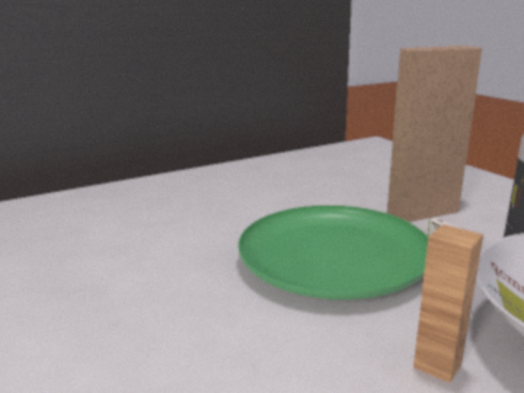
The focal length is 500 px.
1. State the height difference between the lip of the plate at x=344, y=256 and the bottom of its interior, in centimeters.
2
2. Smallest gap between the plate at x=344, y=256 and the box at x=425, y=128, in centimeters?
3
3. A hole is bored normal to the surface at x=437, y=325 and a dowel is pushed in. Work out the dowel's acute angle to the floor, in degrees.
0
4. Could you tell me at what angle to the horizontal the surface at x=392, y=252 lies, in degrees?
0
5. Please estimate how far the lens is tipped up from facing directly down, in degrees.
69
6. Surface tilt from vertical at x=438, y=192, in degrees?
0
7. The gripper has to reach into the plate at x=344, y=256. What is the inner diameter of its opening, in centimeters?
21
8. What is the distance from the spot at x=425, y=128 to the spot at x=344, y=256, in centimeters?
19
